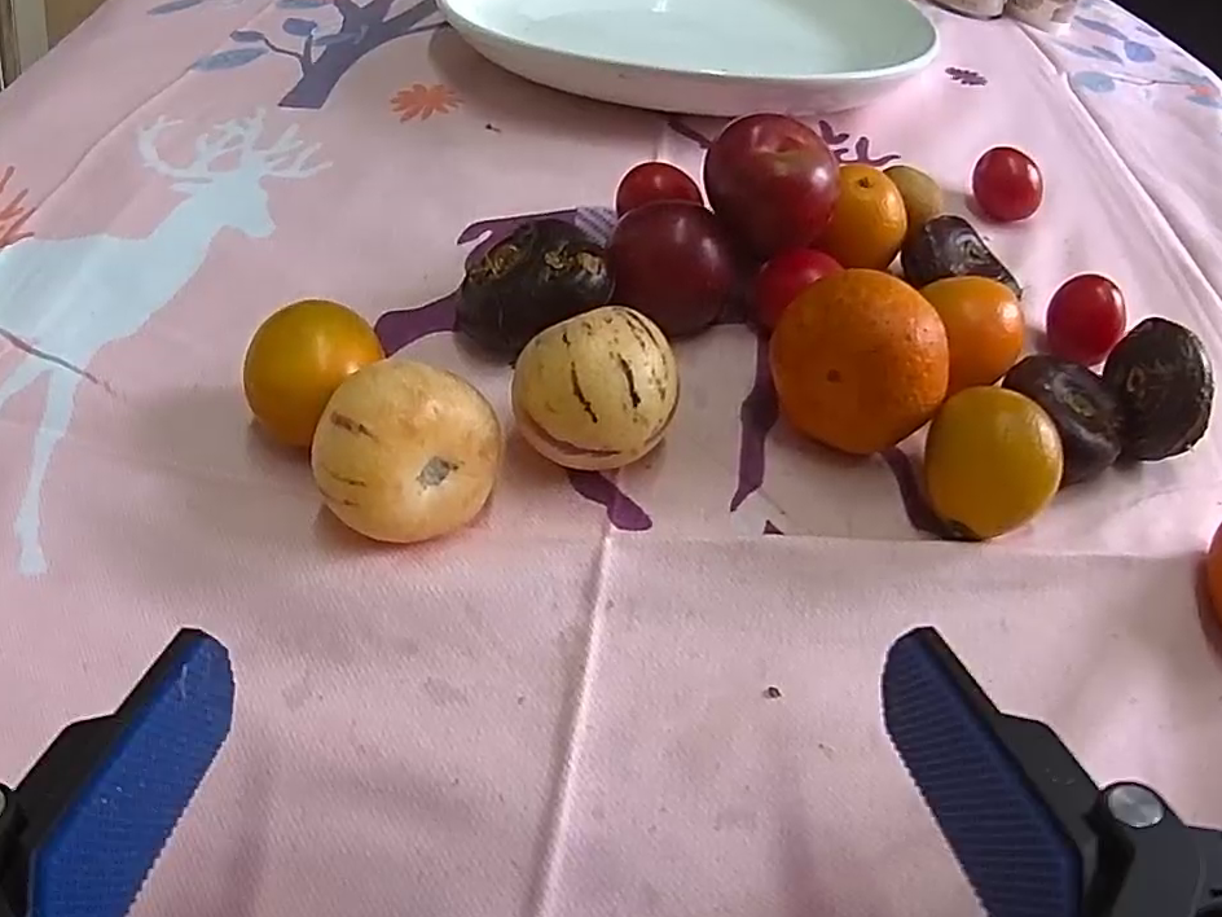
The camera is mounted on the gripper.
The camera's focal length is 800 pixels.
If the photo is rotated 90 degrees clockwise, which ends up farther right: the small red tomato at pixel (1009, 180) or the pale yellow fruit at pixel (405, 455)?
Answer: the small red tomato
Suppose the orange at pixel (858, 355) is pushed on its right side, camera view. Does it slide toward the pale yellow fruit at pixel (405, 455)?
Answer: yes
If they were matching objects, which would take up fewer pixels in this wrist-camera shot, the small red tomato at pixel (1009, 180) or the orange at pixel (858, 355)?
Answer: the small red tomato
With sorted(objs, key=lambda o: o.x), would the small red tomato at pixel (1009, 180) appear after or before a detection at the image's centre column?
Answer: after
